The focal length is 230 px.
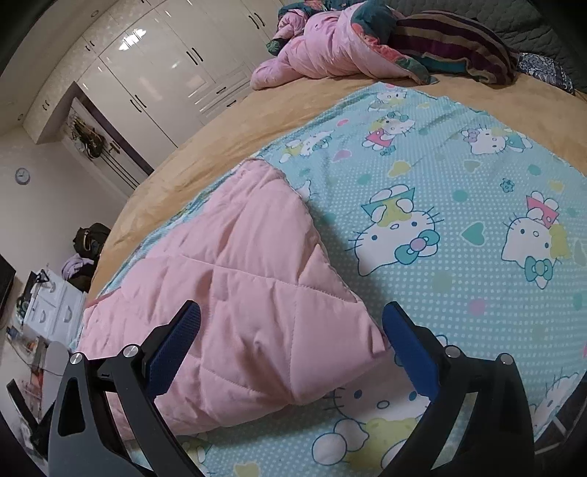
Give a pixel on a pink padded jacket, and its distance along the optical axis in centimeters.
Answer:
(323, 51), 56.2 centimeters

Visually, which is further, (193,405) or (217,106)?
(217,106)

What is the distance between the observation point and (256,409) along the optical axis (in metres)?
0.117

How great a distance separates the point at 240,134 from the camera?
0.751 metres

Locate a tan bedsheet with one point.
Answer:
(183,169)

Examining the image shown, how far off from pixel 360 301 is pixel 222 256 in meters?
0.103

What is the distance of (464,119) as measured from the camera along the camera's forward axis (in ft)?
0.834

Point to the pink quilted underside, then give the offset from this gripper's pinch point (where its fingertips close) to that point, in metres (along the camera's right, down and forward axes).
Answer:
(235, 279), offset (-0.039, -0.011, 0.017)

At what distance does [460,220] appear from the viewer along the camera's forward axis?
18.4cm

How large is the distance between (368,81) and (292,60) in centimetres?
55.0

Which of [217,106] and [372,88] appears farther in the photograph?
[217,106]

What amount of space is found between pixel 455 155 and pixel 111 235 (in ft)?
5.005

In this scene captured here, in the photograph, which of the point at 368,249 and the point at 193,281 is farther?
the point at 368,249

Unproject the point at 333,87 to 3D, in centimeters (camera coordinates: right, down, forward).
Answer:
(14.0, -52.5, 62.9)

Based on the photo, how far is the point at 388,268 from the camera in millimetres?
202

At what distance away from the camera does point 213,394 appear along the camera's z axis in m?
0.120

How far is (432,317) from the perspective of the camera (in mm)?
151

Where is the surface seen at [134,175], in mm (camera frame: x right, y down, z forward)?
(-2127, -891, 2395)

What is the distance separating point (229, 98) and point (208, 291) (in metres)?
2.607

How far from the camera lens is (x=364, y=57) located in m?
0.413
